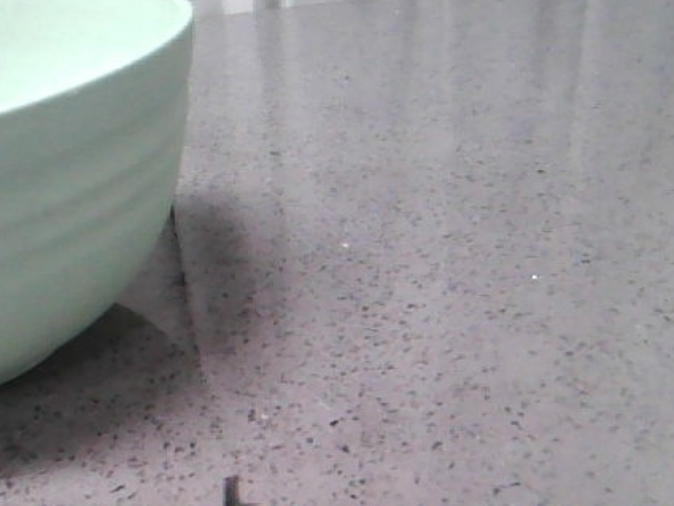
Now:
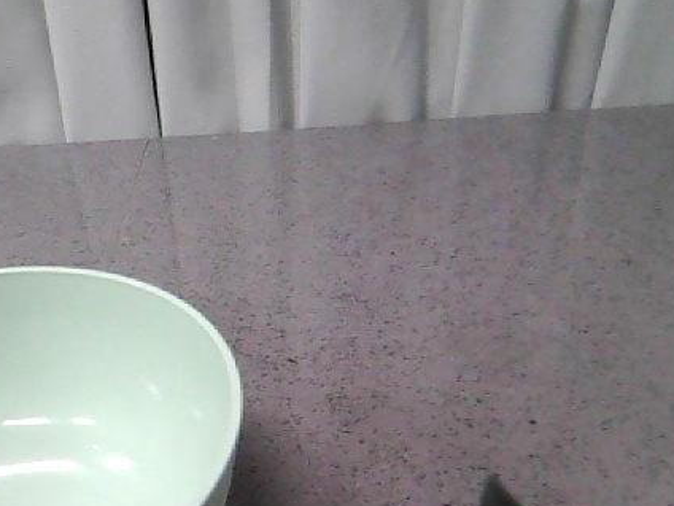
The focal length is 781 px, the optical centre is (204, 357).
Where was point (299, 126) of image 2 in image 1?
[285, 6]
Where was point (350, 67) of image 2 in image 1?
out of view
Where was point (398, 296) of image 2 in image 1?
[390, 102]
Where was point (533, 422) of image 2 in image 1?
[542, 171]
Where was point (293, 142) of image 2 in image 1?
[279, 16]
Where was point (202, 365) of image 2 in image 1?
[155, 31]
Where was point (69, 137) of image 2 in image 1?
hidden
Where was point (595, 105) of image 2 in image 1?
out of view
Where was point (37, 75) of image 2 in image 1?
out of view
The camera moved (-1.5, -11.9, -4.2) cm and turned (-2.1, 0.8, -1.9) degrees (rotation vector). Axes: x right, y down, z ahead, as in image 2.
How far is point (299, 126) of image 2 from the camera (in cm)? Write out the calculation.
Same point in image 1: (285, 6)
Lens distortion: small
With the camera's turn undone = (285, 6) rotated by (2.1, -0.8, 1.9) degrees = (288, -26)
Shift in y = -26 - 126 = -152 px
Pixels from centre = -26 - 357 = -383 px
Depth = (focal length · move down - pixels from centre · move ahead) / shift = (781 · (-11.9) - (-383) · (-4.2)) / (-152) = (-9293.9 - 1608.6) / (-152) = -10902.5 / (-152) = 71.7 cm
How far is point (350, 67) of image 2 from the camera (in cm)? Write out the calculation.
Same point in image 1: out of view, so can't triangulate
Estimated depth ≈ 68.2 cm
